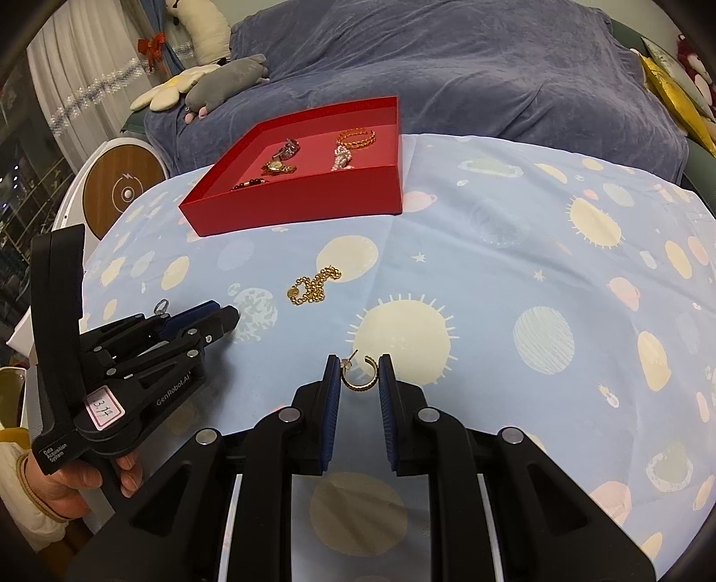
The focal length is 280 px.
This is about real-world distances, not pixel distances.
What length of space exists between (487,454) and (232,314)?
18.7 centimetres

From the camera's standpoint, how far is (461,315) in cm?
16.8

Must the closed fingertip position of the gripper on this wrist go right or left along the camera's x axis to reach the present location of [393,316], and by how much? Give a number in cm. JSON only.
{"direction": "right", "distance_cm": 2.2}

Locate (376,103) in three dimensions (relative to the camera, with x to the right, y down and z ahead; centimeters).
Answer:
(2.7, -28.0, 34.5)

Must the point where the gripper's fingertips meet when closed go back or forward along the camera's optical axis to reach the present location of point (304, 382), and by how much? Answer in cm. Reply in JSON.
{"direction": "forward", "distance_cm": 3.2}

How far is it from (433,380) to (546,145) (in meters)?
0.794

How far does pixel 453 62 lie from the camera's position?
2.133 feet

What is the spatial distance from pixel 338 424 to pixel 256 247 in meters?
0.180

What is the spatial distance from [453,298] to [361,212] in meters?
0.115

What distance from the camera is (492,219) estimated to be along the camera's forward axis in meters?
0.206

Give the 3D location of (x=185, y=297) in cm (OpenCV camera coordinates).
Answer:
(-16.9, 0.7, 23.1)

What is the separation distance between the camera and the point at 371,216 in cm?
24.1

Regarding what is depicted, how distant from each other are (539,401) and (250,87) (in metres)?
1.422

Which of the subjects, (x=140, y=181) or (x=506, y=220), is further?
(x=140, y=181)

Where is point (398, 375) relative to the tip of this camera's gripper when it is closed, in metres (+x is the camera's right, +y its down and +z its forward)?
(0.022, 0.013, 0.024)

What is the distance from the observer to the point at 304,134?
0.396 metres

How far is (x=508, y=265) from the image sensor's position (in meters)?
0.181

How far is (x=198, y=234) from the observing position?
282 mm

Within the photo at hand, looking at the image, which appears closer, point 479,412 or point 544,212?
point 479,412

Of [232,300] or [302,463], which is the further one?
[232,300]

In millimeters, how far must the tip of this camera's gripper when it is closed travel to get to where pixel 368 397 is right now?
32

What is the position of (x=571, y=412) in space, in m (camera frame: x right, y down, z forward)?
(0.124, 0.072, 0.113)

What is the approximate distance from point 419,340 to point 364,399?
0.159 ft

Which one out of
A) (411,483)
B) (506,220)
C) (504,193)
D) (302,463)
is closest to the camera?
(302,463)

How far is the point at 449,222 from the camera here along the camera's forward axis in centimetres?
21.8

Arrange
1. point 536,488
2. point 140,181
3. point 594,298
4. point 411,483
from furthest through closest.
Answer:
point 140,181
point 594,298
point 411,483
point 536,488

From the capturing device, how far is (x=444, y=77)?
0.579 meters
